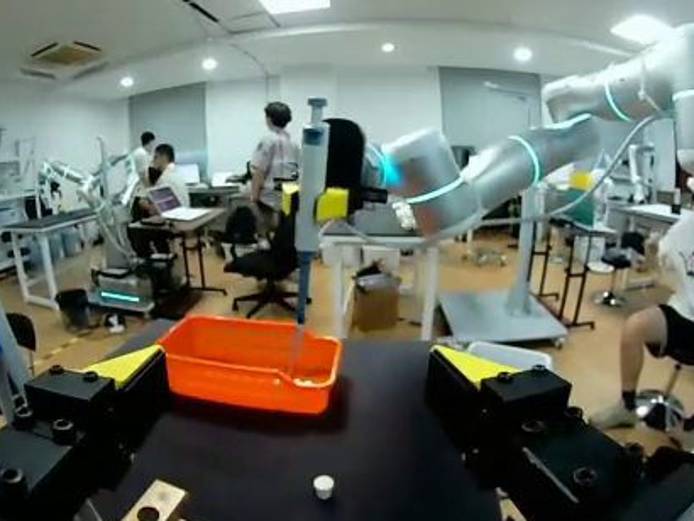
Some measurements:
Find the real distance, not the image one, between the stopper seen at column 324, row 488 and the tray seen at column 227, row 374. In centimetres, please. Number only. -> 22.6
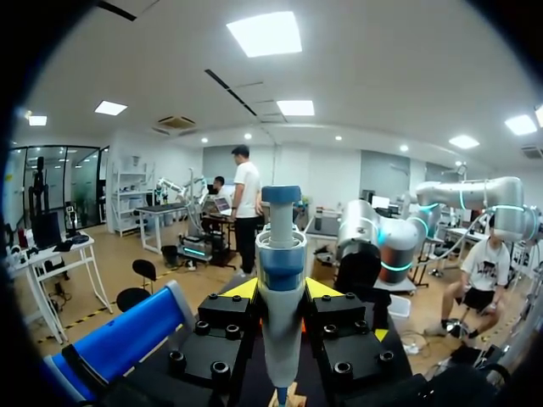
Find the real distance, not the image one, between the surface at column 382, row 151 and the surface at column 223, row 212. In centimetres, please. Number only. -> 470.9
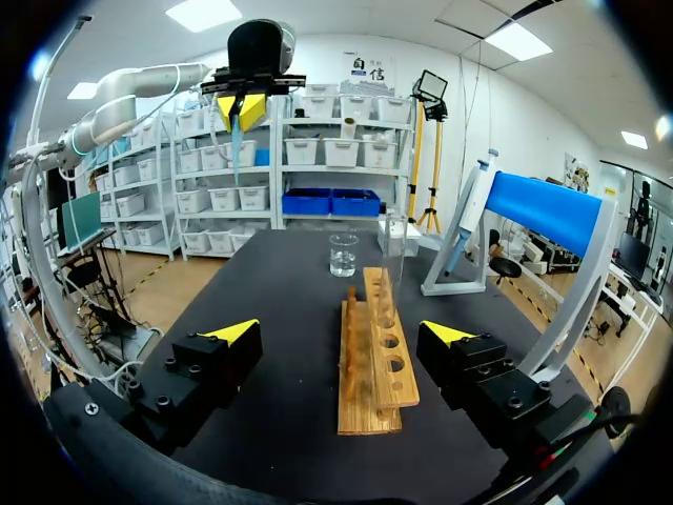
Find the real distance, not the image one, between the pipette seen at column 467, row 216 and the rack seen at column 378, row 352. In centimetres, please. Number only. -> 25.3
